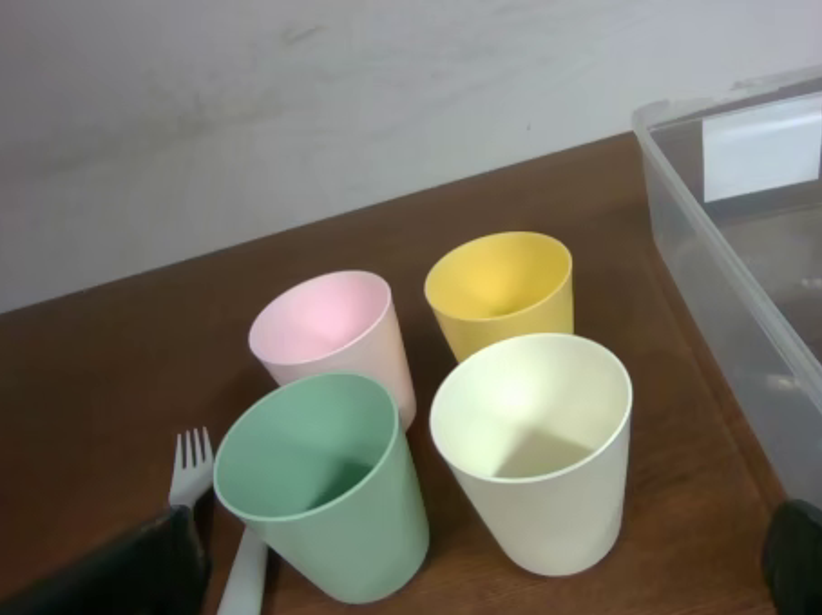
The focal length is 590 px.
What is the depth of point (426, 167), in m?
0.597
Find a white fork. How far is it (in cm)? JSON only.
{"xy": [192, 473], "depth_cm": 34.8}
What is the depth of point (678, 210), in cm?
32.2
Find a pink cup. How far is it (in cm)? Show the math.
Pixel: (326, 328)
Edges: (264, 307), (404, 356)
Size in the image = sqrt((404 - 264)^2 + (356 - 307)^2) = 148 px
Actual size: about 8.1 cm
Distance = focal length * actual size / size in the image = 590 * 8.1 / 148 = 32.3 cm
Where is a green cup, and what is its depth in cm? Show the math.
Pixel: (317, 487)
Edges: (255, 403), (425, 555)
Size in the image = sqrt((425 - 255)^2 + (555 - 403)^2) = 228 px
Actual size: about 10.4 cm
Distance = focal length * actual size / size in the image = 590 * 10.4 / 228 = 26.9 cm
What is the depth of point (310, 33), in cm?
50.8
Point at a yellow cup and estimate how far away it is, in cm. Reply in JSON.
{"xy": [498, 286], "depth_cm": 33.7}
